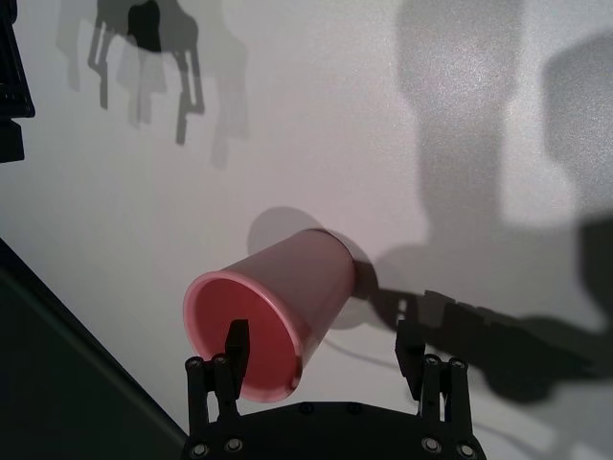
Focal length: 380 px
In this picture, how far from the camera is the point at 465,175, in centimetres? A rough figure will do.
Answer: 18 cm or so.
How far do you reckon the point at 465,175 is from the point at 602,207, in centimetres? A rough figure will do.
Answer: Estimated: 6 cm.
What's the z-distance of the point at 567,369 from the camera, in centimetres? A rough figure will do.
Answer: Depth: 18 cm.
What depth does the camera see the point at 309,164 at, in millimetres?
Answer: Looks like 220 mm.
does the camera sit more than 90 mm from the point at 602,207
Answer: yes
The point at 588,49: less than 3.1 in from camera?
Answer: no
